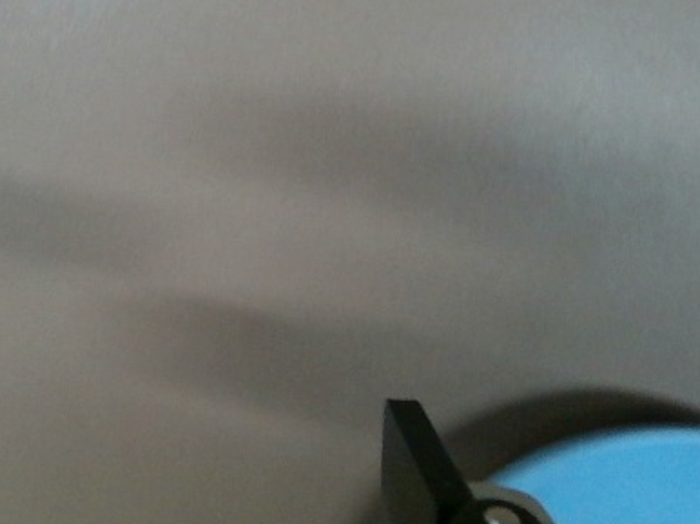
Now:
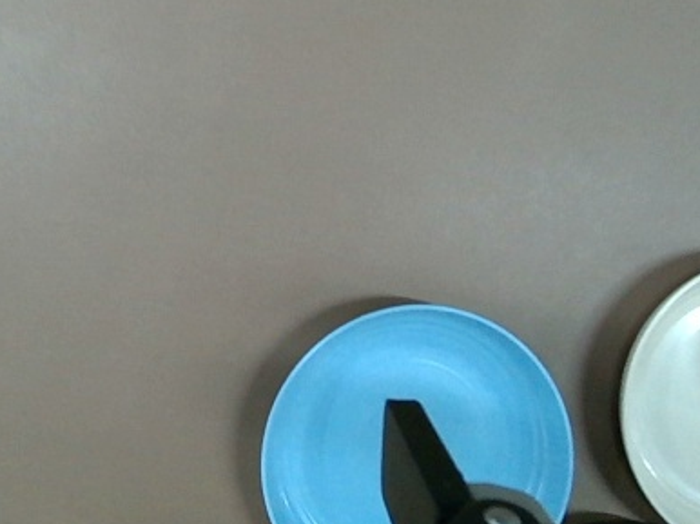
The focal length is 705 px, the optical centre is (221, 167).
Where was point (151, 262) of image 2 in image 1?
[197, 331]
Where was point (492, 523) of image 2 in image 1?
on the gripper
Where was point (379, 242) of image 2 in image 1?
[596, 309]
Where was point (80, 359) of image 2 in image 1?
[81, 477]
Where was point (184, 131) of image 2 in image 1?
[258, 109]
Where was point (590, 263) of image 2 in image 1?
out of view
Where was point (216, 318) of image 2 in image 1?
[305, 422]
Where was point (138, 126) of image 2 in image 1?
[176, 98]
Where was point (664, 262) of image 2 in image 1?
out of view
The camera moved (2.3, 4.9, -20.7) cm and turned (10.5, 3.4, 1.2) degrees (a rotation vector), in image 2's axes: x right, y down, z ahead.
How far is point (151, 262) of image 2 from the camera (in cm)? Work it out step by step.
Same point in image 1: (197, 331)
Lens distortion: small
Corrected for the turn = (197, 331) rotated by (-10.5, -3.4, -1.2) degrees = (157, 477)
Shift in y = 477 - 262 = 215 px
Pixels from centre = 477 - 167 = 310 px
Depth = (focal length · move down - pixels from centre · move ahead) / shift = (705 · 4.9 - 310 · (-20.7)) / 215 = (3454.5 - (-6417)) / 215 = 9871.5 / 215 = 45.9 cm
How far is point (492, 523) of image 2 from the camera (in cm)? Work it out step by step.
Same point in image 1: it moves with the camera, so can't triangulate
Estimated depth ≈ 10.3 cm
